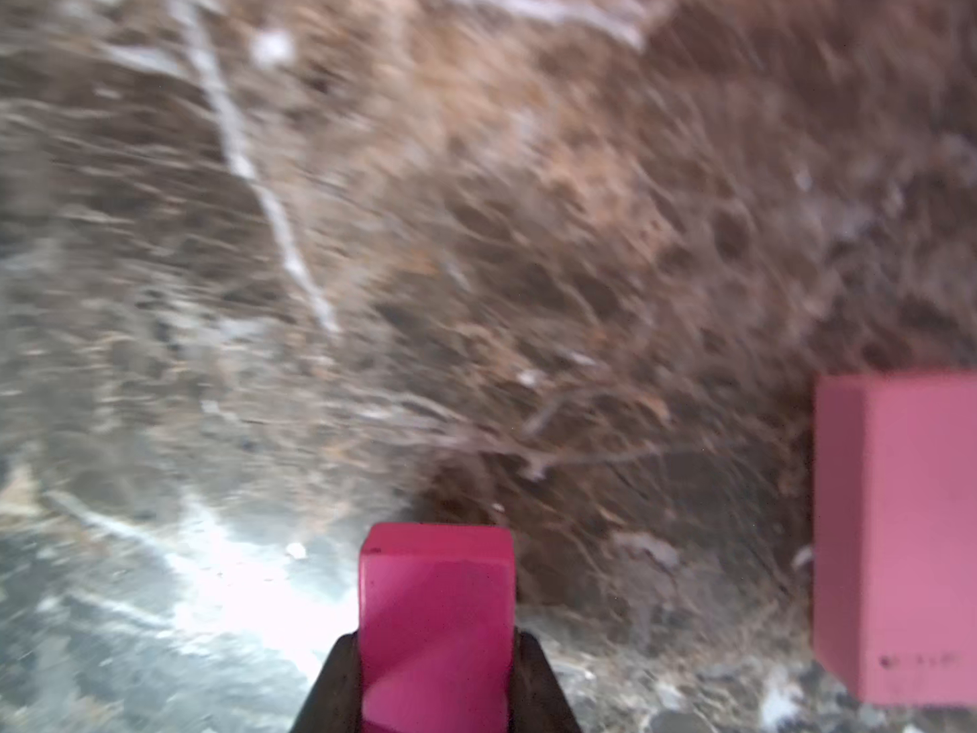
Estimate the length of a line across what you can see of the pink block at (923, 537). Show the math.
Physical span: about 6.2 cm
Edge pixels: (918, 705), (928, 372)
Span in the image = sqrt((928 - 918)^2 + (705 - 372)^2) = 333 px
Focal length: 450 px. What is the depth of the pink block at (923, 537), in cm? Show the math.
Depth = focal length * physical span / span in the image = 450 * 6.2 / 333 = 8.4 cm
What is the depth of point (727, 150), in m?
0.095
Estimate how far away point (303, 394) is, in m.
0.111
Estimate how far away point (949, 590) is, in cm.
8.6
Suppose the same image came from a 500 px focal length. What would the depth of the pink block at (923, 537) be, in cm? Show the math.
Depth = focal length * physical span / span in the image = 500 * 6.2 / 333 = 9.3 cm
